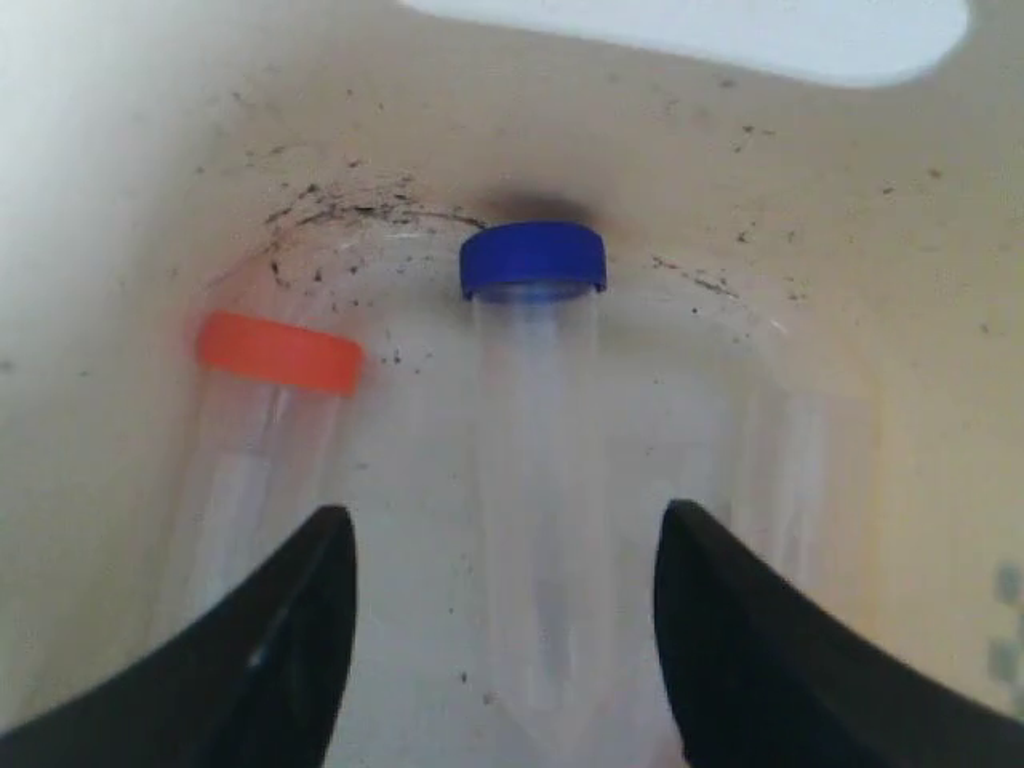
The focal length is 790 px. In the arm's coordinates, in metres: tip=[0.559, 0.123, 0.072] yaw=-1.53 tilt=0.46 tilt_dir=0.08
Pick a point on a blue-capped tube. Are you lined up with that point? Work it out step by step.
Blue-capped tube: pixel (536, 416)
Where the gripper would land: (507, 513)
Error right in the picture ≈ 0.007 m
Error up in the picture ≈ 0.023 m
Picture right, in the arm's axes = (cos(yaw), sin(yaw)) = (cos(-1.53), sin(-1.53)) = (0.041, -0.999)
Picture up, in the arm's axes = (-sin(yaw), cos(yaw)) = (0.999, 0.041)
Move = error right × picture right + error up × picture up = 0.007 × (0.041, -0.999) + 0.023 × (0.999, 0.041) = (0.023, -0.006) m
Target = tip + move = (0.559, 0.123) + (0.023, -0.006) = (0.582, 0.117) m
Distance to move = √(0.023² + (-0.006)²) = 0.024 m
Lined up (within 0.02 m)? 0.024 ≥ 0.02, so no
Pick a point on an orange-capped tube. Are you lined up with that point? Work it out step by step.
Orange-capped tube: pixel (264, 416)
Where the gripper would land: (507, 513)
Error right in the picture ≈ -0.057 m
Error up in the picture ≈ 0.020 m
Picture right, in the arm's axes = (cos(yaw), sin(yaw)) = (cos(-1.53), sin(-1.53)) = (0.041, -0.999)
Picture up, in the arm's axes = (-sin(yaw), cos(yaw)) = (0.999, 0.041)
Move = error right × picture right + error up × picture up = -0.057 × (0.041, -0.999) + 0.020 × (0.999, 0.041) = (0.018, 0.058) m
Target = tip + move = (0.559, 0.123) + (0.018, 0.058) = (0.577, 0.181) m
Distance to move = √(0.018² + 0.058²) = 0.061 m
Lined up (within 0.02 m)? 0.061 ≥ 0.02, so no
